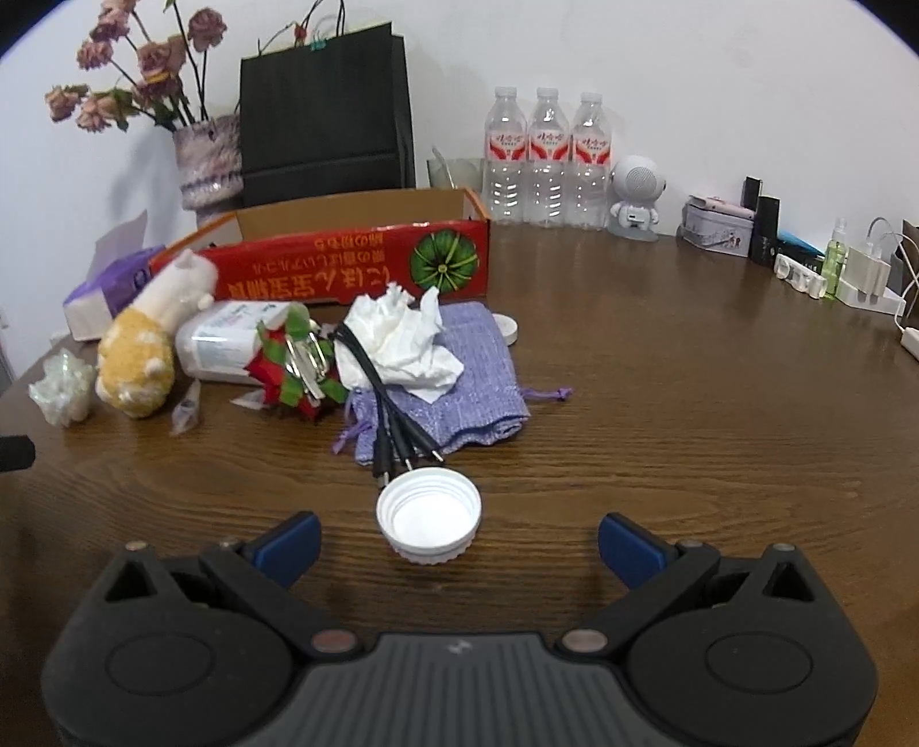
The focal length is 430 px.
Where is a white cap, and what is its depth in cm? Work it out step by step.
Location: (429, 512)
Opposite edges: (377, 522), (481, 509)
Size in pixels = √((481 − 377)² + (522 − 509)²) = 105 px
Physical size ≈ 4.1 cm
Depth = focal length × physical size / size in pixels = 430 × 4.1 / 105 = 16.8 cm
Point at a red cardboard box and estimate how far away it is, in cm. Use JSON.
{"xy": [336, 247], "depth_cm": 33.0}
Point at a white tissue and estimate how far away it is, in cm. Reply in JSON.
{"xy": [397, 335], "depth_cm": 22.8}
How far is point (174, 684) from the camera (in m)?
0.038
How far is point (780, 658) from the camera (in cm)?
4.1
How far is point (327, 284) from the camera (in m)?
0.352
